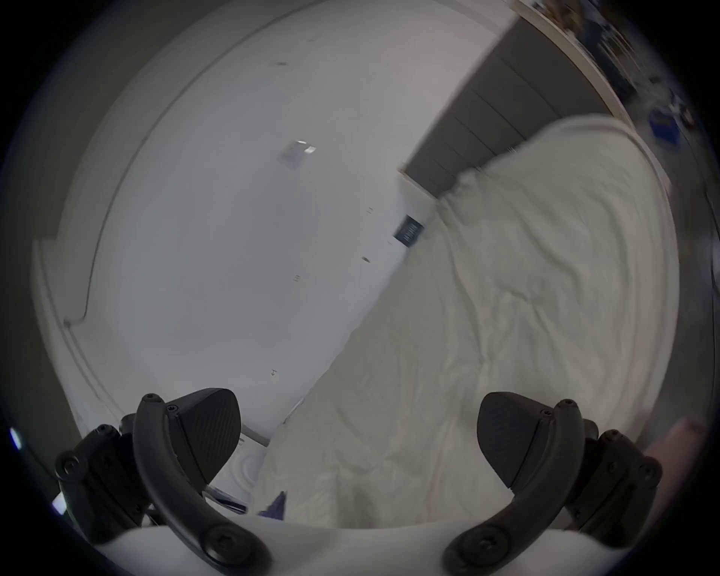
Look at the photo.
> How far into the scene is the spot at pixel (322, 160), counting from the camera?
It's roughly 48.5 inches from the lens.
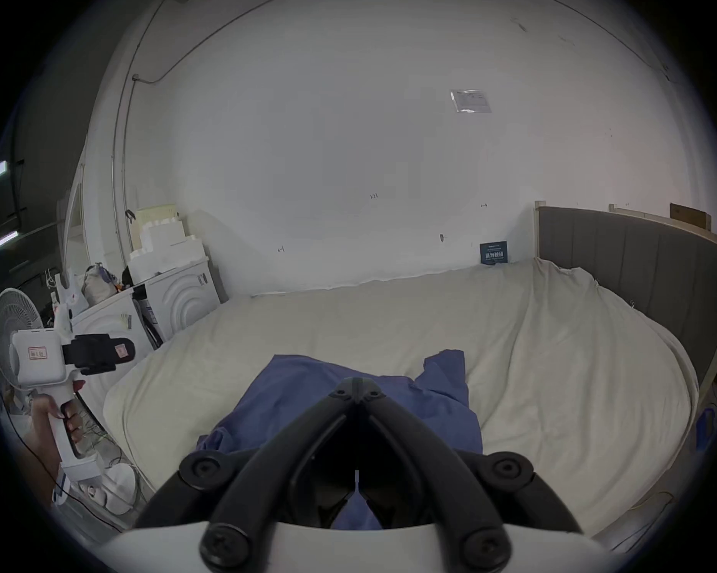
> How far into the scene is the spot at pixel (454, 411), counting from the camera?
It's roughly 12.7 inches from the lens.
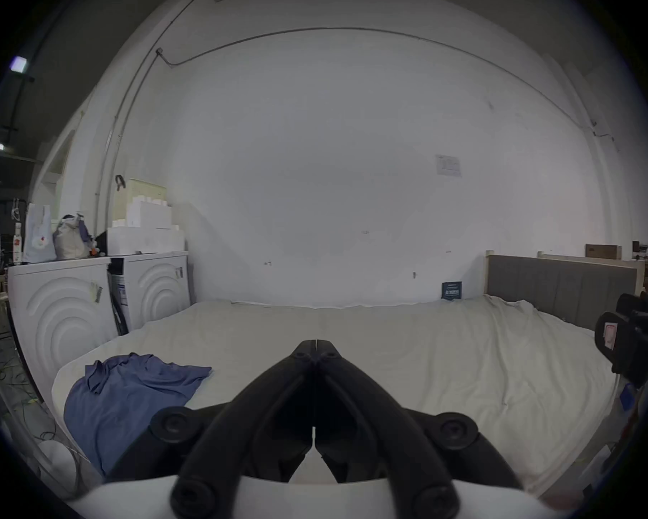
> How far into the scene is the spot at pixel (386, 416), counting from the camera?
It's roughly 2.0 inches from the lens.
